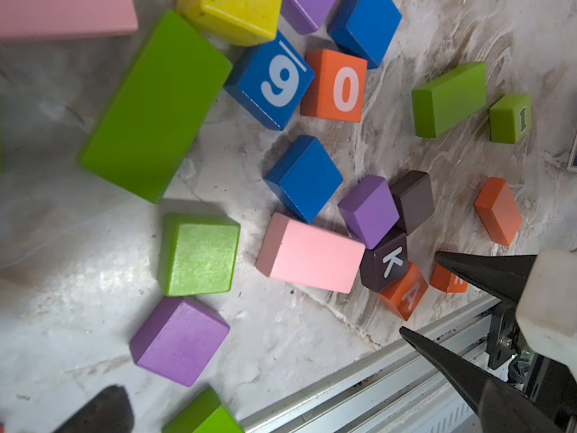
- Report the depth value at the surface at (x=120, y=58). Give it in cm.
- 13.1 cm.
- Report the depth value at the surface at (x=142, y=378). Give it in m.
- 0.169 m.
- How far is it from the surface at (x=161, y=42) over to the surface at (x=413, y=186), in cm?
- 16.2 cm.
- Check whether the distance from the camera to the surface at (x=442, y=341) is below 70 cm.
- Yes.
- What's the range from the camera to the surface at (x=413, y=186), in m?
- 0.220 m.
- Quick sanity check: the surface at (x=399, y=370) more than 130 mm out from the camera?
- Yes.
